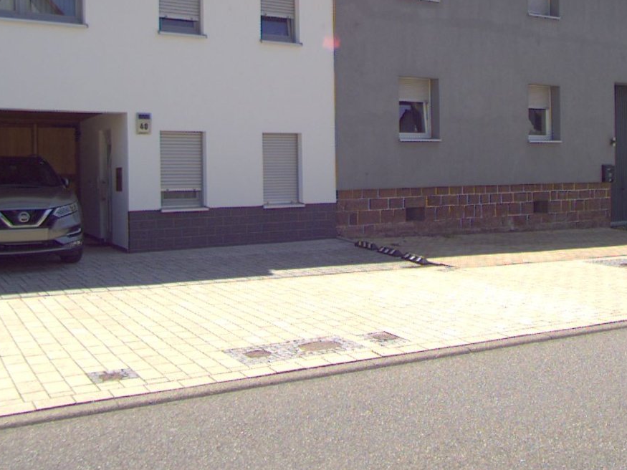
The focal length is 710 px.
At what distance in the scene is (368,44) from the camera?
45.0ft

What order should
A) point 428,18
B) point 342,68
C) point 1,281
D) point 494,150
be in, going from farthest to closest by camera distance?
point 494,150 > point 428,18 > point 342,68 > point 1,281

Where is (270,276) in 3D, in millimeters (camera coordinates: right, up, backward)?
(-549, -507, -9123)

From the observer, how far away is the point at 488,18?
15384mm

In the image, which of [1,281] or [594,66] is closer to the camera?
[1,281]

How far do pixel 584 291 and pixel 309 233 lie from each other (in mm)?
5892

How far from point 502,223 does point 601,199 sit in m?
3.45

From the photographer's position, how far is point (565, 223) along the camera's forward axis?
56.3 ft

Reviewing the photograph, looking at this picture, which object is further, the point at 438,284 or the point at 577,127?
the point at 577,127

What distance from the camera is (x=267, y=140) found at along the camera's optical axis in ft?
42.5

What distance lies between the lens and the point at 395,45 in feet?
46.1

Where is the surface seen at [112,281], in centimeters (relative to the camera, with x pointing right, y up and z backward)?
(-247, -55, -874)

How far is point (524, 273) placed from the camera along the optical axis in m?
9.72

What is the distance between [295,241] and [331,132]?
226 centimetres

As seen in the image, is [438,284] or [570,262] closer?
[438,284]

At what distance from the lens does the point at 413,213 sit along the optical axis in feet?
49.5

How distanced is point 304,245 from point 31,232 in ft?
14.6

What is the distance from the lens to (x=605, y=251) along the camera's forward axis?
12.4 m

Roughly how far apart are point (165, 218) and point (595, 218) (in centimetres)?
1126

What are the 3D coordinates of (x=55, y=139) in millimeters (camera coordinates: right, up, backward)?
(-5385, 1921, -14571)

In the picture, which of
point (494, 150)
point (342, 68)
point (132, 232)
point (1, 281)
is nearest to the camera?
point (1, 281)

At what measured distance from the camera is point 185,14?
1192cm

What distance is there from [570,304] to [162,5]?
26.5ft
